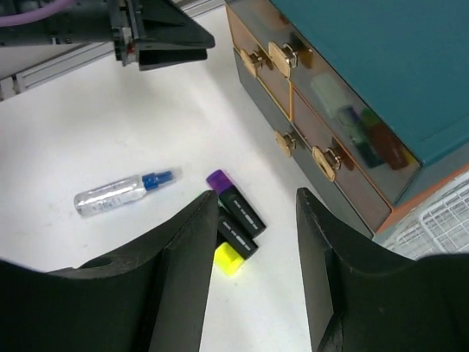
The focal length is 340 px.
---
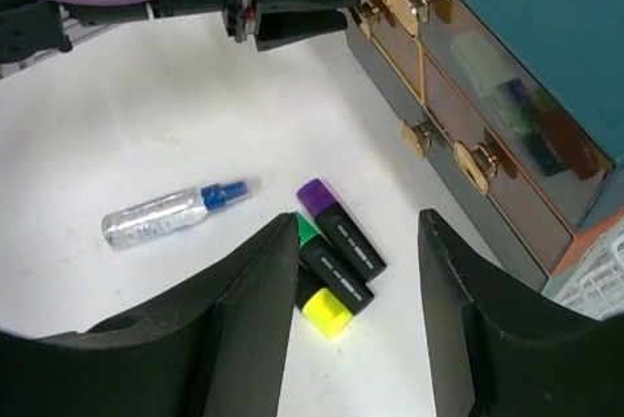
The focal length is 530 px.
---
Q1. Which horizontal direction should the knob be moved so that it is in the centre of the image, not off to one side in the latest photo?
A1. left

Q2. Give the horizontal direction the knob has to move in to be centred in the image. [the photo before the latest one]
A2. left

